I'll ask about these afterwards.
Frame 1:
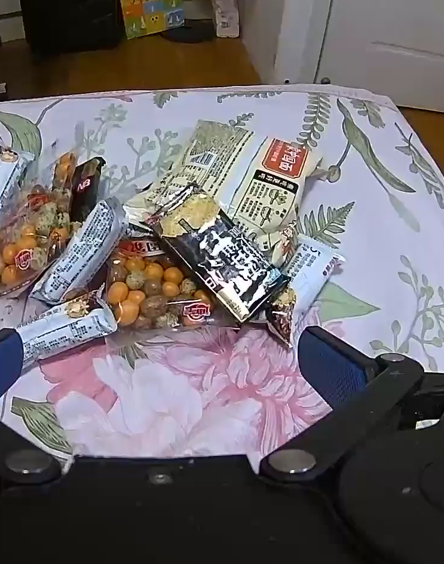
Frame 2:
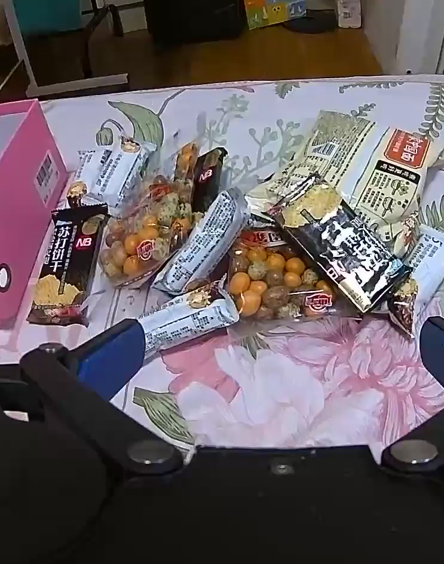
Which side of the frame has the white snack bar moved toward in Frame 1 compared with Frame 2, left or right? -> left
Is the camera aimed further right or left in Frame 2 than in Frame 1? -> left
